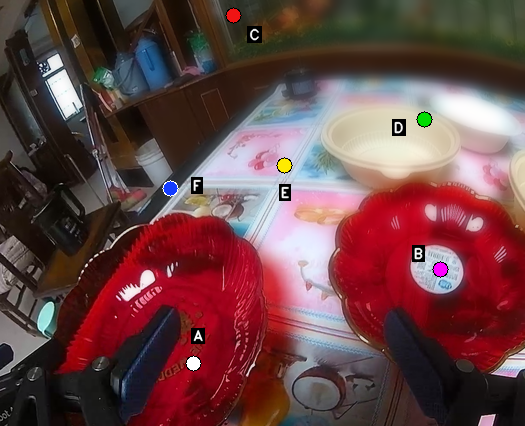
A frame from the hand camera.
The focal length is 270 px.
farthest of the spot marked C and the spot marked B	the spot marked C
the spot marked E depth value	31.7 centimeters
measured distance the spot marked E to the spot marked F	16.4 centimeters
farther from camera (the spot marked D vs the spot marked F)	the spot marked F
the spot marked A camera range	16.4 centimeters
